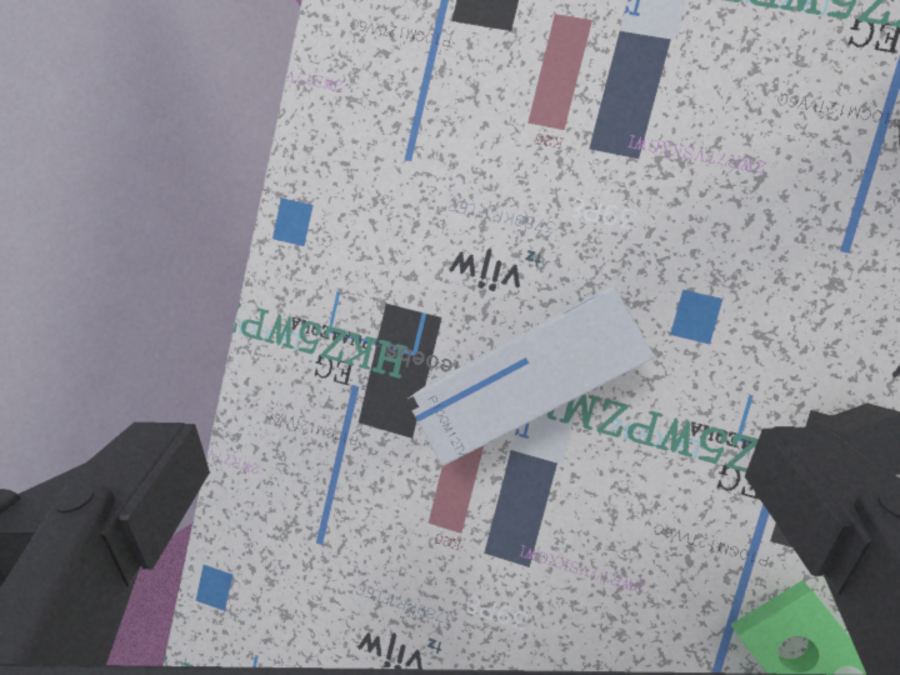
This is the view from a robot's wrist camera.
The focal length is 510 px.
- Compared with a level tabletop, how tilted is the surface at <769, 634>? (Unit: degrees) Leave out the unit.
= 0
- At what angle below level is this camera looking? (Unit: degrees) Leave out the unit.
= 81
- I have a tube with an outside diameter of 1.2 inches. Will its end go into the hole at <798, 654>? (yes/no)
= No
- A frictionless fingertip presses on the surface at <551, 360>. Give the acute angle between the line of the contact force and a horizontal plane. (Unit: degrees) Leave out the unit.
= 90
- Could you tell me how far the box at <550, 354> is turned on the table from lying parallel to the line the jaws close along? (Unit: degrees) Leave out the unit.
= 29
